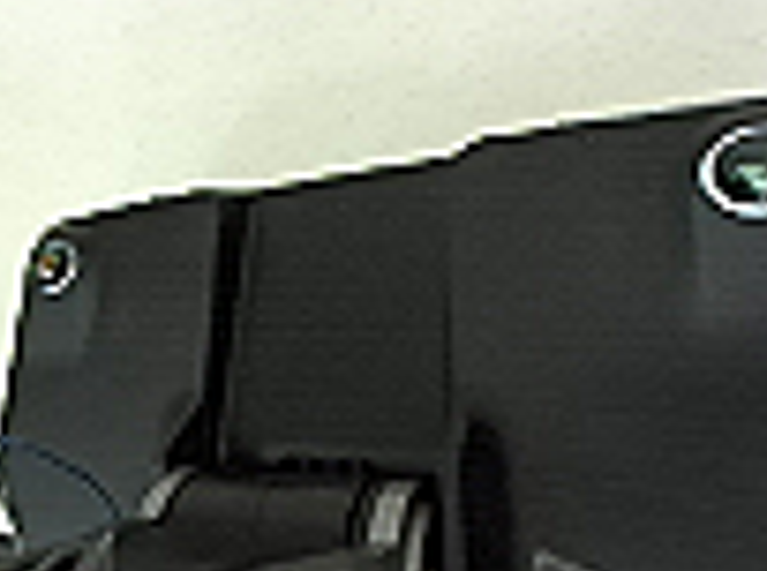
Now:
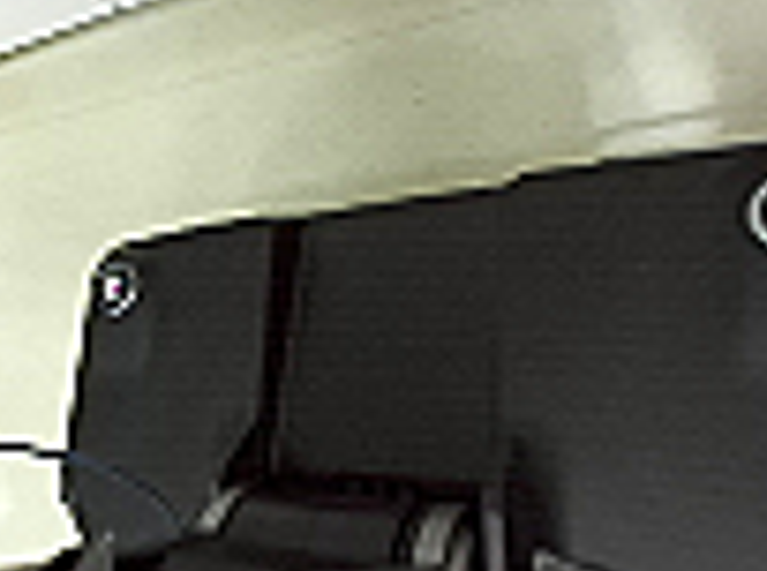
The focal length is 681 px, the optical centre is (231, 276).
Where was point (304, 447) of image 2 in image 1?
[251, 429]
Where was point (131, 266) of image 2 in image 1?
[70, 244]
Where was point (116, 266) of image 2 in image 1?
[55, 244]
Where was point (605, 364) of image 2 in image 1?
[561, 334]
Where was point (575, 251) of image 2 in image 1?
[530, 219]
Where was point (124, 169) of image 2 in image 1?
[65, 150]
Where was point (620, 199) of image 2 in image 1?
[575, 165]
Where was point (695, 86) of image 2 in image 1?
[641, 66]
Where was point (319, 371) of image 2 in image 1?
[267, 351]
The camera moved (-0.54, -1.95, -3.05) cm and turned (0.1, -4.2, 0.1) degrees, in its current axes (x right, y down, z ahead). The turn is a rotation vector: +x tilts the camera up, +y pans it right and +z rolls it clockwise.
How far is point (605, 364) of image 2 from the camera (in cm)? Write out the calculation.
In image 1: (561, 334)
Lens distortion: small
With the camera's turn undone = (561, 334) rotated by (-0.1, 4.2, -0.1) degrees = (625, 337)
Parallax in y = 337 - 364 = -27 px
Pixels from centre = 337 - 276 = 61 px
Depth = (focal length × move down - pixels from centre × move ahead) / parallax = (681 × (-1.95) - 61 × (-3.05)) / (-27) = (-1327.95 - (-186.05)) / (-27) = -1141.9 / (-27) = 42.3 cm
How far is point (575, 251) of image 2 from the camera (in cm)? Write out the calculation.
In image 1: (530, 219)
Lens distortion: small
With the camera's turn undone = (530, 219) rotated by (-0.1, 4.2, -0.1) degrees = (591, 218)
Parallax in y = 218 - 251 = -33 px
Pixels from centre = 218 - 276 = -58 px
Depth = (focal length × move down - pixels from centre × move ahead) / parallax = (681 × (-1.95) - (-58) × (-3.05)) / (-33) = (-1327.95 - 176.9) / (-33) = -1504.85 / (-33) = 45.6 cm
